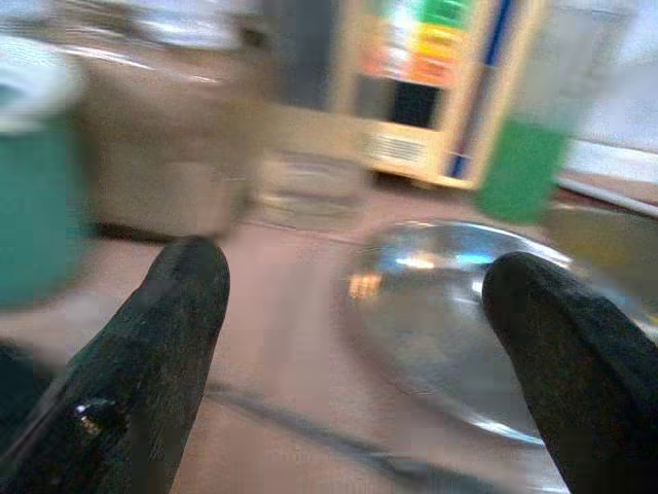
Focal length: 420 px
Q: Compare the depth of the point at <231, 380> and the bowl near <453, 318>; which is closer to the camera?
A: The point at <231, 380> is nearer.
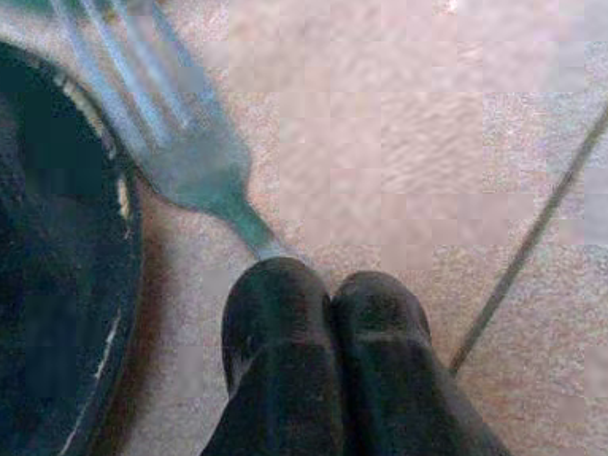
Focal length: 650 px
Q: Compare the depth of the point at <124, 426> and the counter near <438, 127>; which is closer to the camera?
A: The point at <124, 426> is nearer.
